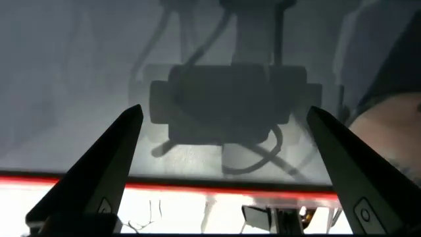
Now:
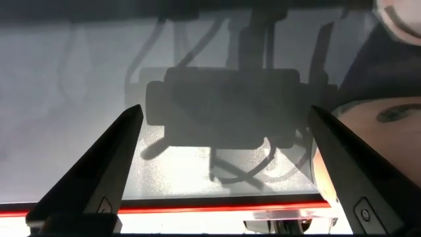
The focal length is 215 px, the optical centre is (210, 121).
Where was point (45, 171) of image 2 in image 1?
hidden
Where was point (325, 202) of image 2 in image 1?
hidden
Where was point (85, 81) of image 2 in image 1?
[162, 50]
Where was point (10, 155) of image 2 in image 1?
[74, 120]
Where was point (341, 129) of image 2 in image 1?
on the gripper
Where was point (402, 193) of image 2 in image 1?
on the gripper
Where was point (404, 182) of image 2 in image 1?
on the gripper
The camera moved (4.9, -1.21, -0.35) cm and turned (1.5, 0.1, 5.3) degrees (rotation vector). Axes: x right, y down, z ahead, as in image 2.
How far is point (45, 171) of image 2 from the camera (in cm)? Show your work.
Same point in image 1: hidden, so can't triangulate
Depth by eye ≈ 15.7 cm
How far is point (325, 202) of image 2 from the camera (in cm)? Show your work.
Same point in image 1: hidden, so can't triangulate
Depth by eye ≈ 16.4 cm
